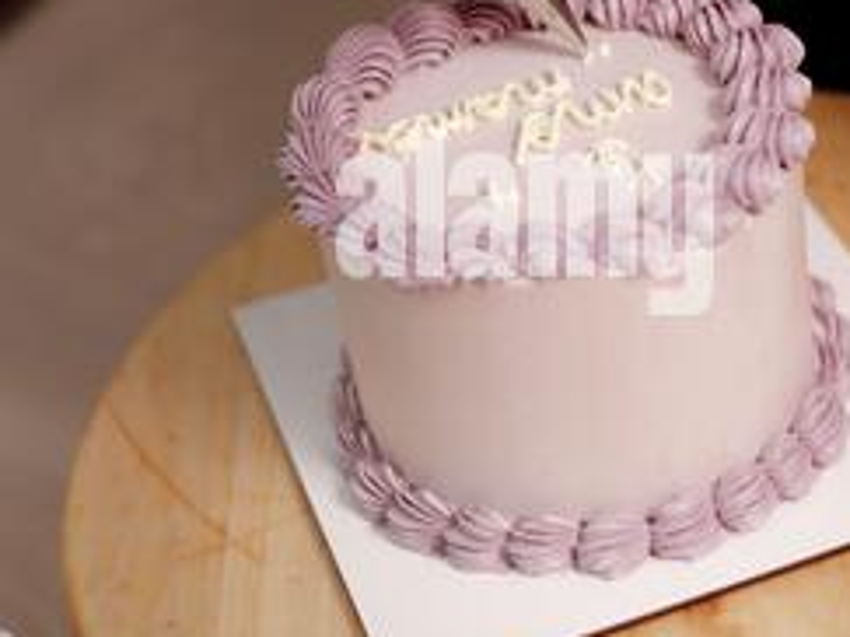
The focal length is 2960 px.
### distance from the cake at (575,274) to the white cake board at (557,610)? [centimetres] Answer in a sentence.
A straight line from the cake at (575,274) to the white cake board at (557,610) would be 13.4 centimeters long.

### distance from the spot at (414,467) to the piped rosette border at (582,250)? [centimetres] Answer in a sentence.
A straight line from the spot at (414,467) to the piped rosette border at (582,250) would be 13.0 centimeters long.

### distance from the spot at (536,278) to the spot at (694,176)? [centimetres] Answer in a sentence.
A straight line from the spot at (536,278) to the spot at (694,176) would be 6.7 centimeters long.

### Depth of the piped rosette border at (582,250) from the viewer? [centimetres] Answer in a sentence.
Looking through the camera, the piped rosette border at (582,250) is about 99.6 centimeters away.

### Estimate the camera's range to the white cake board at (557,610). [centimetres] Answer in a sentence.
Looking through the camera, the white cake board at (557,610) is about 105.5 centimeters away.

